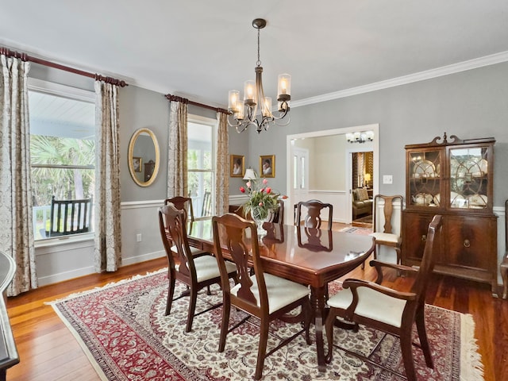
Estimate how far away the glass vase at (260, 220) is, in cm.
245.7
